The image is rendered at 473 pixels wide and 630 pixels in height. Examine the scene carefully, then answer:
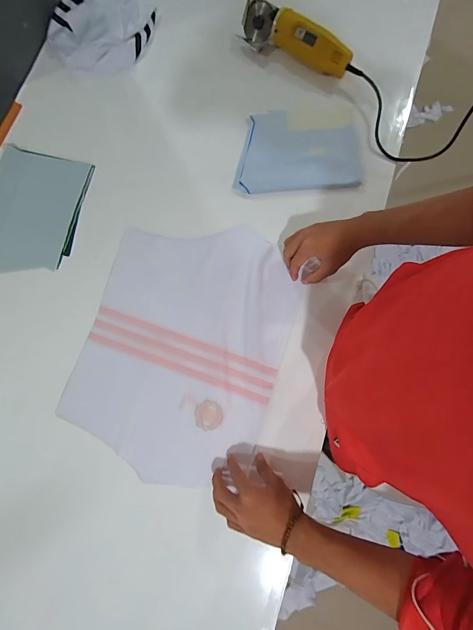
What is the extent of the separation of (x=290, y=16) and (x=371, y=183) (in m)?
0.369

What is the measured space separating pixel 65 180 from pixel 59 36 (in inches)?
12.53

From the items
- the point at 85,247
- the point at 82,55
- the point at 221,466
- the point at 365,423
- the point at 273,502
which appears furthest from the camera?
the point at 82,55

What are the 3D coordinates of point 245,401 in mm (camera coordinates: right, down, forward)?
(17, 151, 550)

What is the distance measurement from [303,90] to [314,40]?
8.3 cm

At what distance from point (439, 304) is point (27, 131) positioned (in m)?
0.795

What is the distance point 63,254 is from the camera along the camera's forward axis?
609mm

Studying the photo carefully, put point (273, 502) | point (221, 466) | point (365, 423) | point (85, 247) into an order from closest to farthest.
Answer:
point (365, 423) → point (273, 502) → point (221, 466) → point (85, 247)

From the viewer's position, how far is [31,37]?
683 millimetres

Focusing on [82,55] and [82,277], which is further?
[82,55]

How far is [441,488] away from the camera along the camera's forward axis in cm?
23.0

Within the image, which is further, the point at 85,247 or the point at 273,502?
the point at 85,247

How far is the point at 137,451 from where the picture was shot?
1.730 feet

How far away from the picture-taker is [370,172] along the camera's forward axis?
624 mm

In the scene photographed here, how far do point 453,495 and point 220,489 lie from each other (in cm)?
34.5

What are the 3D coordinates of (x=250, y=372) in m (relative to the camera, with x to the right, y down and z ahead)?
(0.025, 0.103, 0.556)

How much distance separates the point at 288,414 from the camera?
543 millimetres

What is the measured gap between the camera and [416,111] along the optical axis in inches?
59.24

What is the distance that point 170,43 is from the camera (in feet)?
2.352

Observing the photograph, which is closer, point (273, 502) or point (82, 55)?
point (273, 502)

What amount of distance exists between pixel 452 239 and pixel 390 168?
25.8 cm

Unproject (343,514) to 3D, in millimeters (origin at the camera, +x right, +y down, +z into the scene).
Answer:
(406, 762, 1180)

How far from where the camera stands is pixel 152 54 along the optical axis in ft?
2.313
